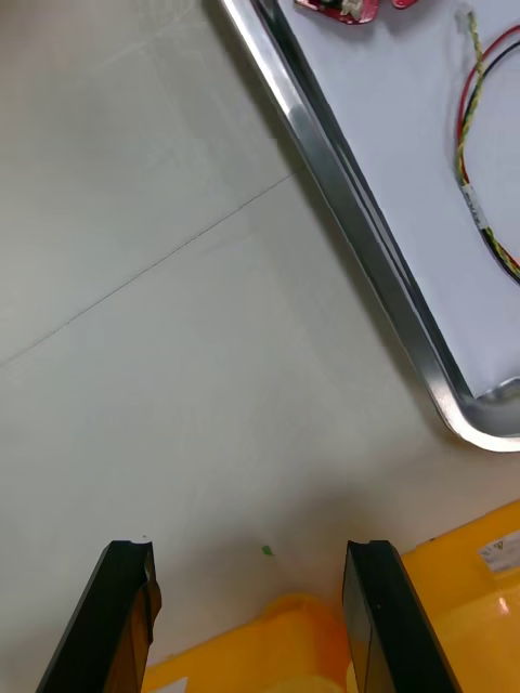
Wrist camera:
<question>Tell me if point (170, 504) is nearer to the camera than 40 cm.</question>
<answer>Yes.</answer>
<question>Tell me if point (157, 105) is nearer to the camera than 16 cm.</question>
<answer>No.</answer>
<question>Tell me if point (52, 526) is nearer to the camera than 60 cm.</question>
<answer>Yes.</answer>
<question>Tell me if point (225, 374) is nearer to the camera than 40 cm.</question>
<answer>Yes.</answer>
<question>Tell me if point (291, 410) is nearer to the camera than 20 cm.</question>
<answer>No.</answer>
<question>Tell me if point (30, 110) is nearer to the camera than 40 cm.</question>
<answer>Yes.</answer>
